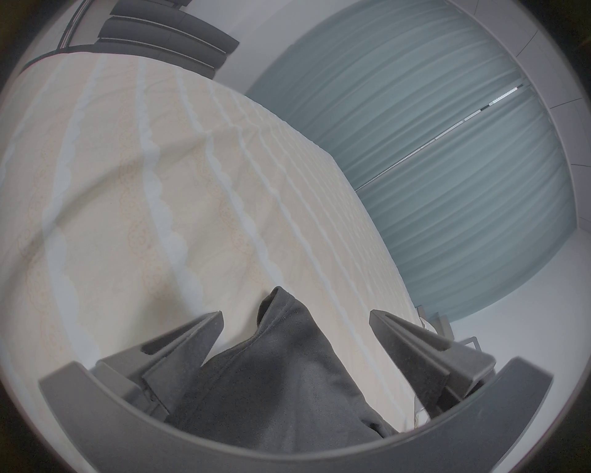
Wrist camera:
Q1. Please report the distance between the lens and point 395,262.
A1. 126.9 cm

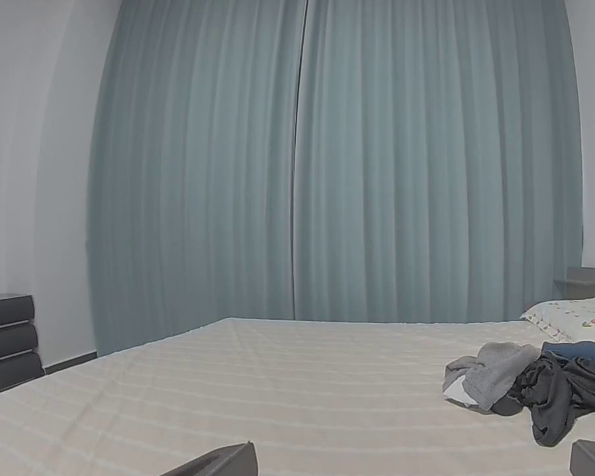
Q2. Please report the distance between the lens and point 301,298.
A2. 199.9 cm

